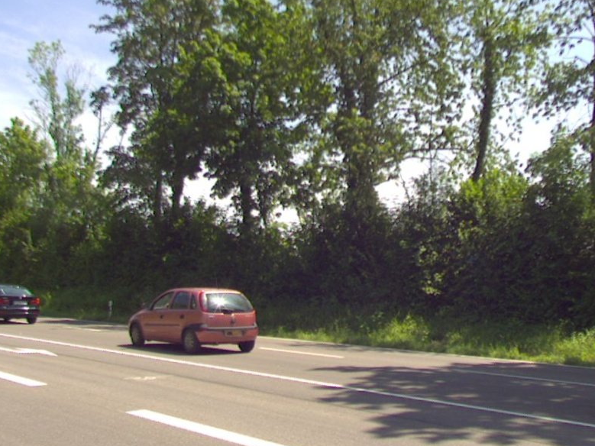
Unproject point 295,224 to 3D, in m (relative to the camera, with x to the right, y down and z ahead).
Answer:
(-0.08, 0.10, 34.01)

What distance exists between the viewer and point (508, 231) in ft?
89.8

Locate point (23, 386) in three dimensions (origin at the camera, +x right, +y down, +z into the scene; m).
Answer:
(-4.06, 2.35, 11.35)

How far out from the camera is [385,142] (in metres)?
31.8

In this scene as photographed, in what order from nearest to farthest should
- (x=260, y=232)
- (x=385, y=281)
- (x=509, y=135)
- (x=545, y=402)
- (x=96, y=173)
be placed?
1. (x=545, y=402)
2. (x=385, y=281)
3. (x=509, y=135)
4. (x=260, y=232)
5. (x=96, y=173)

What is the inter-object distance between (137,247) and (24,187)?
99.0 ft

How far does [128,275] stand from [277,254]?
12.0 m

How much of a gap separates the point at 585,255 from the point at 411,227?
657 centimetres

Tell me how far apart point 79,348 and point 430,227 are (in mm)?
13751

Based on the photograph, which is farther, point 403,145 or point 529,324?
point 403,145

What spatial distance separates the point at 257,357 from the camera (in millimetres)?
16368

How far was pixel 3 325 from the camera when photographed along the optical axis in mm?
28157

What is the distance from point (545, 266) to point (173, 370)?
1369 cm

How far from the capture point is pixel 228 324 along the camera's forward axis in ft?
50.0

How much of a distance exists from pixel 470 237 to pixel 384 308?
13.0ft

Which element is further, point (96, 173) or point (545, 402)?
point (96, 173)

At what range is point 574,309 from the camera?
2170cm

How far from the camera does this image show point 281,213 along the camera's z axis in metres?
34.5

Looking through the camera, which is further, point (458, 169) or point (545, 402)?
point (458, 169)

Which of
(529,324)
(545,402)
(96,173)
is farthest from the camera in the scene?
(96,173)

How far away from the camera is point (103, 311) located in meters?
41.0

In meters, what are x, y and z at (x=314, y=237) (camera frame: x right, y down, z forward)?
(0.70, 0.61, 30.69)

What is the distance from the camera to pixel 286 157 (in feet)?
113
